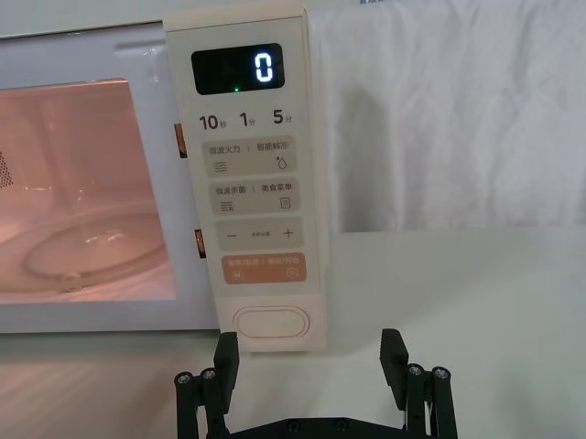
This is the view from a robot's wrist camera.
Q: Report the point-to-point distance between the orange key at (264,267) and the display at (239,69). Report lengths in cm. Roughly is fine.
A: around 13 cm
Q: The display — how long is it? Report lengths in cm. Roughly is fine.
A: around 5 cm
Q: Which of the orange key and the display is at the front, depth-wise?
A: the display
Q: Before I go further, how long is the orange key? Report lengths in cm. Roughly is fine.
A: around 6 cm
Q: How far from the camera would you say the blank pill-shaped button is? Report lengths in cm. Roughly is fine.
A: around 27 cm
